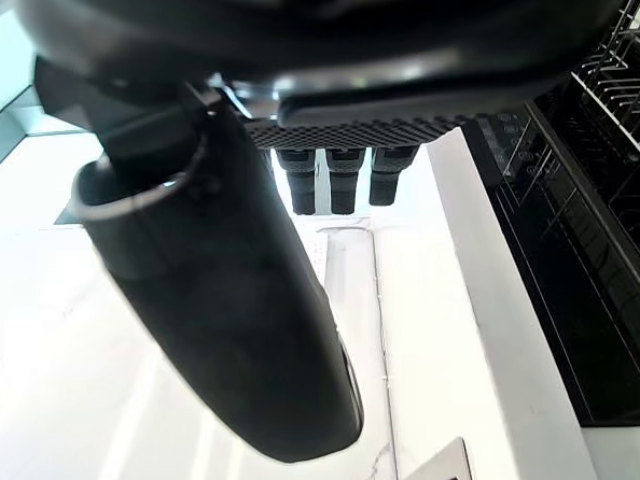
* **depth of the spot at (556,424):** 172 mm
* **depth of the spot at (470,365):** 223 mm
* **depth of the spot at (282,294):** 57 mm
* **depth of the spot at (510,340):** 201 mm
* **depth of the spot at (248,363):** 60 mm
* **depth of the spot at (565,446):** 165 mm
